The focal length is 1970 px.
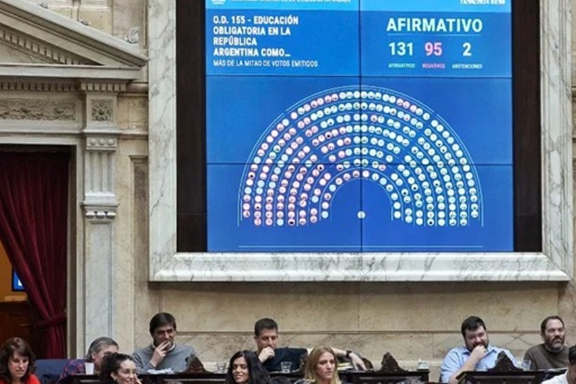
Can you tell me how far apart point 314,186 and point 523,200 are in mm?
1766

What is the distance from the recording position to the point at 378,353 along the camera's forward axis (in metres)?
16.4

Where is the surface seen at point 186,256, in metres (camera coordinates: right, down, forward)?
(-0.83, 0.52, 15.99)

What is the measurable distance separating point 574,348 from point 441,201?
130 inches

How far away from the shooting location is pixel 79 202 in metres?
15.9

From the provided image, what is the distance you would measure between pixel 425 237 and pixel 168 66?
2.57m

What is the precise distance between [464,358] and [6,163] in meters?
4.06

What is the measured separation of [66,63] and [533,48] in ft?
12.9

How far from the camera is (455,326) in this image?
16475 millimetres

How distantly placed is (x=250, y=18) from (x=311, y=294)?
2.33 m

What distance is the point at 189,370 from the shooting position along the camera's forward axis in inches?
551

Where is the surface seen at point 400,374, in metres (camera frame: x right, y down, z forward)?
(0.81, 1.31, 14.16)

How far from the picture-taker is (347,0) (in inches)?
642

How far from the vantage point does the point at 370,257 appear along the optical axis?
16327mm

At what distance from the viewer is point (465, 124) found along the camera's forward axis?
54.2ft

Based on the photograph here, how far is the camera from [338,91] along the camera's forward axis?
1633 centimetres

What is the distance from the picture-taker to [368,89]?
16373mm

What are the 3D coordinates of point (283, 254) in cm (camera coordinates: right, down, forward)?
(-4, 52, 1616)
